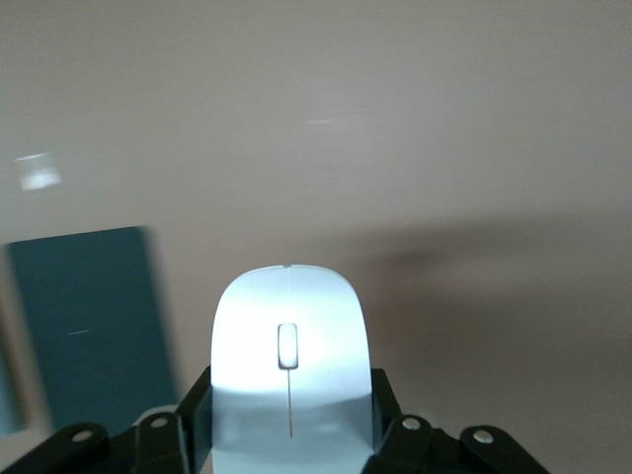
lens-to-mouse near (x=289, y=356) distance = 0.138 m
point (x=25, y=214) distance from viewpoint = 0.357 m
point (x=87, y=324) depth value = 0.365 m
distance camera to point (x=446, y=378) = 0.307 m
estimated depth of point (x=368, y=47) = 0.275 m
